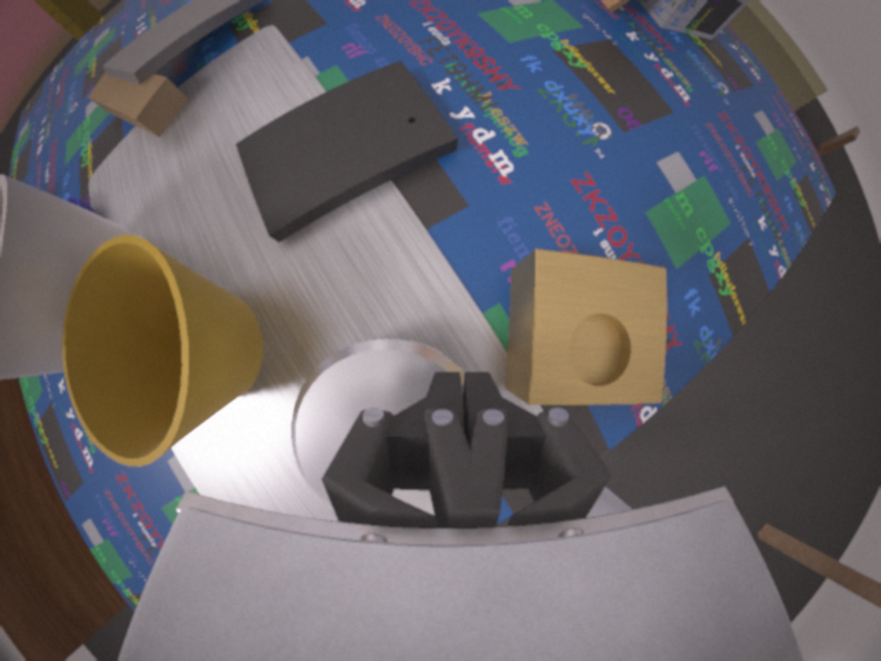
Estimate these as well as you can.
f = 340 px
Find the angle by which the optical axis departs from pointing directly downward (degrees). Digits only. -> 2
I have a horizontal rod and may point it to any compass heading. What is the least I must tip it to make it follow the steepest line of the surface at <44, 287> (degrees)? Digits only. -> 89
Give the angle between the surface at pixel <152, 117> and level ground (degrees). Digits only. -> 90
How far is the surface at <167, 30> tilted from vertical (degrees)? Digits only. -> 75
